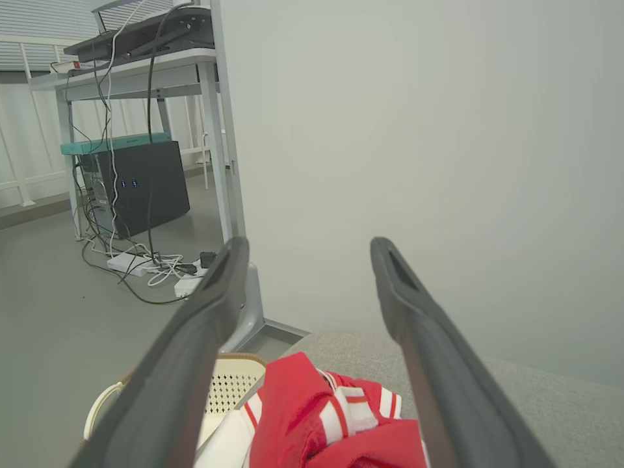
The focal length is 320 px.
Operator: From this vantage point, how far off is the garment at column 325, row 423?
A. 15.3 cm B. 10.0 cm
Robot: A.
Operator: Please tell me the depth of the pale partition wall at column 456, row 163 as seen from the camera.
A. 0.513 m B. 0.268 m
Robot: A.
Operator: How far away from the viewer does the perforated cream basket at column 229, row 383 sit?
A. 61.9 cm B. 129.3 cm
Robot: A.
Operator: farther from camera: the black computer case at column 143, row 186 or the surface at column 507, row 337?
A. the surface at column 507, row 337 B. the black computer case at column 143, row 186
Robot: B.
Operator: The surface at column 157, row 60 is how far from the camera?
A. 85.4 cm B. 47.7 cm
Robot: A.
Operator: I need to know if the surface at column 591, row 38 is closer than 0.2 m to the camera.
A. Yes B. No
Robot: B.
